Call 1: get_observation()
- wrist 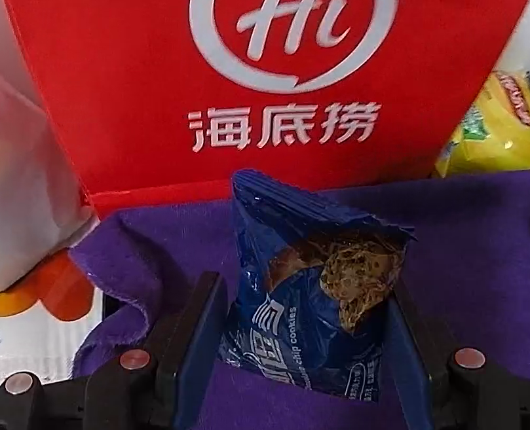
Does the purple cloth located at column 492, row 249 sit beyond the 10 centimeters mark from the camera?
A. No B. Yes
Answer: B
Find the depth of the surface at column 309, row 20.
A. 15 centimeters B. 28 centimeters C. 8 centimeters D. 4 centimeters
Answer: A
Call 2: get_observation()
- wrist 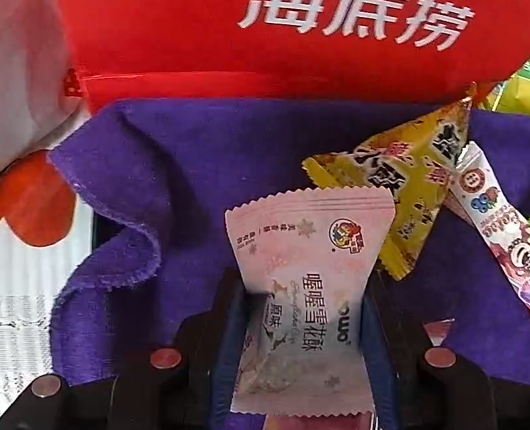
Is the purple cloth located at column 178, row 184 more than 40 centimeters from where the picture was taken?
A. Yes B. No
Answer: B
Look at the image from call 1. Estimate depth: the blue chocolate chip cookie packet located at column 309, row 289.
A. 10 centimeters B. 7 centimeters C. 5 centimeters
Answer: A
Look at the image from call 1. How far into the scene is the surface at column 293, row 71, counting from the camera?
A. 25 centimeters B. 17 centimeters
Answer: B
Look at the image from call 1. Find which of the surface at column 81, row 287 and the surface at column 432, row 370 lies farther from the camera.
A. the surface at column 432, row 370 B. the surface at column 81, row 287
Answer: B
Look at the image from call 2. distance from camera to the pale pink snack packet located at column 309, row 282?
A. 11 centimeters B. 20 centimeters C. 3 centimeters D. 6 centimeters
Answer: A
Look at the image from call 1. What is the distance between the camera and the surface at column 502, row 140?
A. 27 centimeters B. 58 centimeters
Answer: A
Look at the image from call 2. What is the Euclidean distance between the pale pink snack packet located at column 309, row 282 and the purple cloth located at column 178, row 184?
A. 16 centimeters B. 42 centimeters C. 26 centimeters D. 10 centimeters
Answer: D
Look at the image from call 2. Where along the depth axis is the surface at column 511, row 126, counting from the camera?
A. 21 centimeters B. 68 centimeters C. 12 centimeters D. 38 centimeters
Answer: A
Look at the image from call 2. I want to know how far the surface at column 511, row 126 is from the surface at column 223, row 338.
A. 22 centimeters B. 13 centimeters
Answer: A
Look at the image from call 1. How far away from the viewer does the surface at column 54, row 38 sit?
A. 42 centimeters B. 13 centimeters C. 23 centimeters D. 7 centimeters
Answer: B
